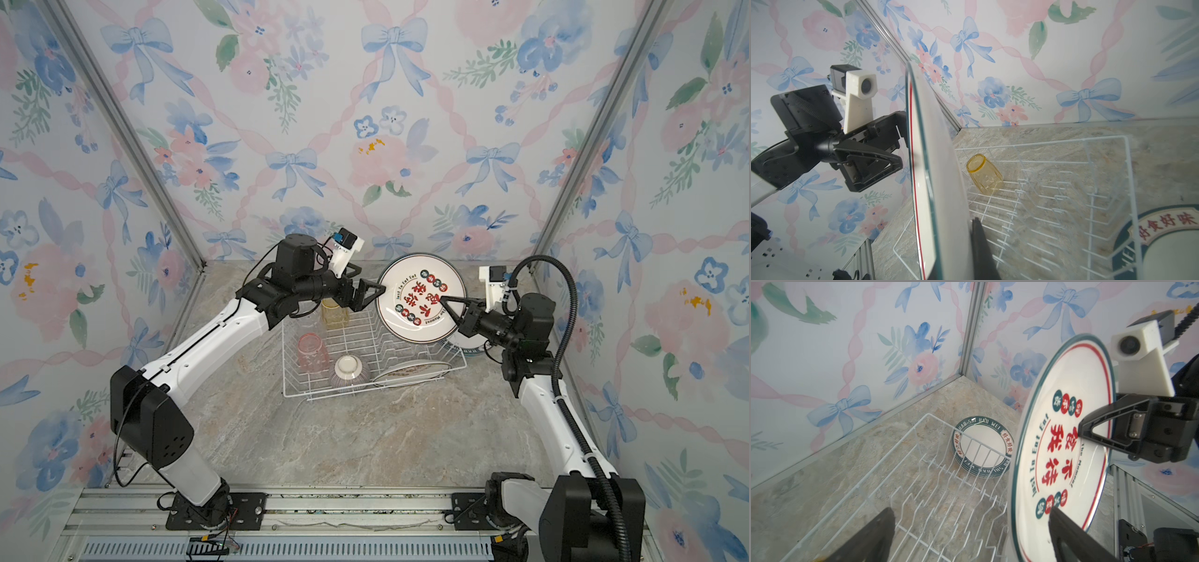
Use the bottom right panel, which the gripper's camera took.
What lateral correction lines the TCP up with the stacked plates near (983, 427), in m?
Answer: right 0.049
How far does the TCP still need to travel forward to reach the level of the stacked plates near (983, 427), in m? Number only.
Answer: 0.415
